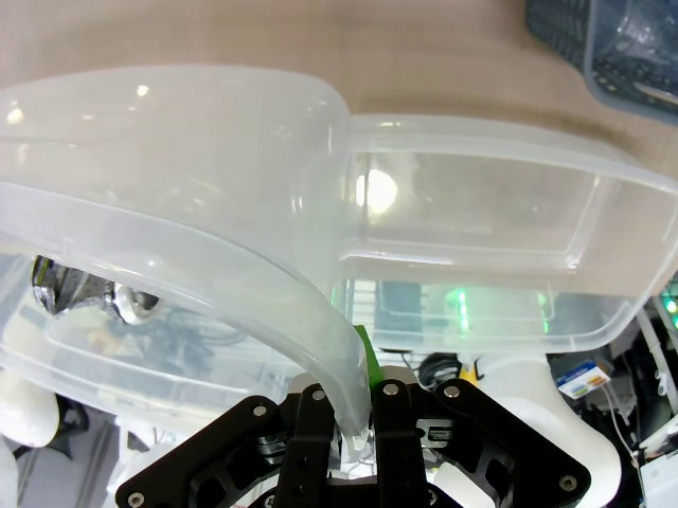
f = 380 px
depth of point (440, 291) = 438 millimetres.
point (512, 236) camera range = 380 millimetres.
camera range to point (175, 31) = 263 millimetres.
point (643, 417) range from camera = 1269 millimetres.
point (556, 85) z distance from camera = 266 millimetres.
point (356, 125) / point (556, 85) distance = 179 millimetres.
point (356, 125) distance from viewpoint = 307 millimetres.
